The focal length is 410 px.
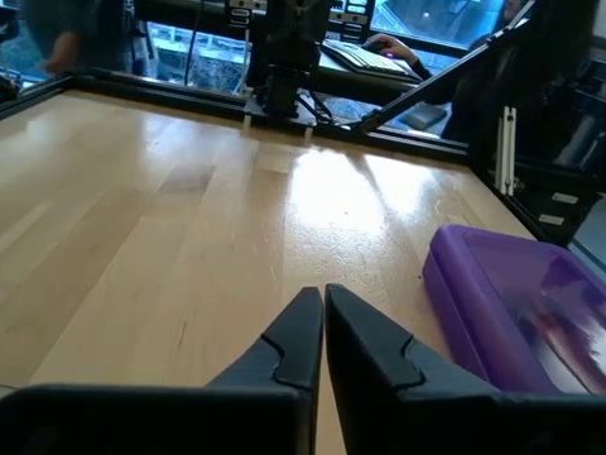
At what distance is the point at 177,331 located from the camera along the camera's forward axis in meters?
0.283

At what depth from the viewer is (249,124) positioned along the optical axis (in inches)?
27.89

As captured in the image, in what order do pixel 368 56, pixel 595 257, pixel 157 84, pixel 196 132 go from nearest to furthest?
pixel 196 132 → pixel 157 84 → pixel 368 56 → pixel 595 257

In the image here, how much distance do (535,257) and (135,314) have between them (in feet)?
1.170

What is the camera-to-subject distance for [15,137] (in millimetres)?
480

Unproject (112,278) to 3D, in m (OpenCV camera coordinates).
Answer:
(-0.150, 0.040, 0.311)

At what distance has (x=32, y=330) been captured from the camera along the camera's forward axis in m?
0.252

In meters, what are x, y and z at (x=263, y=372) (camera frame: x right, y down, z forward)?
(-0.006, 0.022, 0.061)

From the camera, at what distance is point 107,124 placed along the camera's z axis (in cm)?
58.3

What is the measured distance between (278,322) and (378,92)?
1019mm

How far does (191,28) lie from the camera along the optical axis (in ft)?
3.201

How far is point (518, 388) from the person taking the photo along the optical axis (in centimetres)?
24.4

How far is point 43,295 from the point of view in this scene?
0.280 metres

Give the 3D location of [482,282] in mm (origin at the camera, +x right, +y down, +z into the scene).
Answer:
(138, 43, 326)

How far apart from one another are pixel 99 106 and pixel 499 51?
65.0 cm

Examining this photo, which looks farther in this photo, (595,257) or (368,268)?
(595,257)

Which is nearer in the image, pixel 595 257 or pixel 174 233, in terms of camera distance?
pixel 174 233

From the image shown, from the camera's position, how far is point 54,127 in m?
0.532

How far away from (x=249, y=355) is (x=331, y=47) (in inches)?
45.22

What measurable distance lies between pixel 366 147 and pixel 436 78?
0.513 ft

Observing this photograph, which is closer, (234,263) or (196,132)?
(234,263)

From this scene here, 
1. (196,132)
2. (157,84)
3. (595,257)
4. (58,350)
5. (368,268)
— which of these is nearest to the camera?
(58,350)

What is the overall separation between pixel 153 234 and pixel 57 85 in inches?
17.73
